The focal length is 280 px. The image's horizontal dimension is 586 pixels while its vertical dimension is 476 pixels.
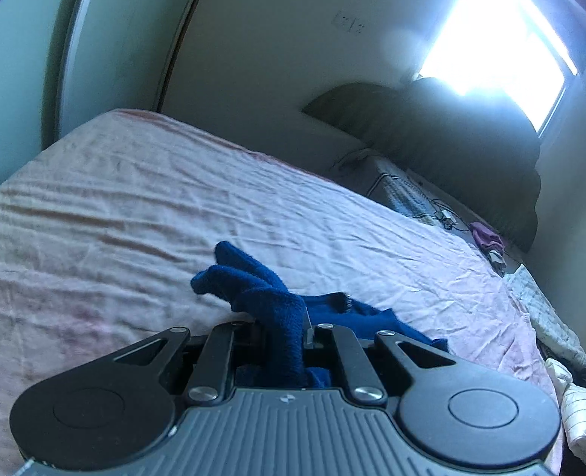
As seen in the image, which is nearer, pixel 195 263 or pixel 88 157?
pixel 195 263

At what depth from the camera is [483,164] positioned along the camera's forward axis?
1.363 metres

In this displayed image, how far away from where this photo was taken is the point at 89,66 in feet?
1.846

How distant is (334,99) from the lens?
125.0cm

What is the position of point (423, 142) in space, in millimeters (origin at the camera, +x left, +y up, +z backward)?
(-709, 518, -1345)

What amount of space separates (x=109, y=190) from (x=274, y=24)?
118.9cm

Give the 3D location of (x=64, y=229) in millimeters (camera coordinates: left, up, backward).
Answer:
(263, 13, -245)

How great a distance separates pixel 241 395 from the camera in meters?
0.059

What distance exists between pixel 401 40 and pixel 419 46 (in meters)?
0.099

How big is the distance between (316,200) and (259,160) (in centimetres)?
15.6

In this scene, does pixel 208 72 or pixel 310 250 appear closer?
pixel 310 250

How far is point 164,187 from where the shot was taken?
38.5cm

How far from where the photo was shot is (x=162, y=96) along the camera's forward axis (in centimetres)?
122.2

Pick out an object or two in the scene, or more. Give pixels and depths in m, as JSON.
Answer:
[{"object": "dark headboard", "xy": [440, 144], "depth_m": 1.338}, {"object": "bed", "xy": [147, 204], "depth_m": 0.340}]

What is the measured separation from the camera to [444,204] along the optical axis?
1222 mm

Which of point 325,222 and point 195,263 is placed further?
point 325,222

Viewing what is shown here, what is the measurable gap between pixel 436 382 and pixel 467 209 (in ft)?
6.004

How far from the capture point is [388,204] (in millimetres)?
982
